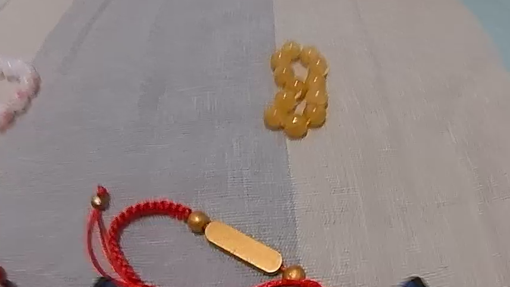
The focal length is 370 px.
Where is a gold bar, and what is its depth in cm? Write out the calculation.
Location: (246, 248)
Edges: (206, 227), (280, 267)
Size in the image = √((280 − 206)² + (267 − 227)²) = 84 px
True size ≈ 2.9 cm
Depth = focal length × true size / size in the image = 370 × 2.9 / 84 = 12.8 cm
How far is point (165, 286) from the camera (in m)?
0.122
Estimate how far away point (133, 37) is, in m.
0.196
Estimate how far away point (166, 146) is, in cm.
15.2
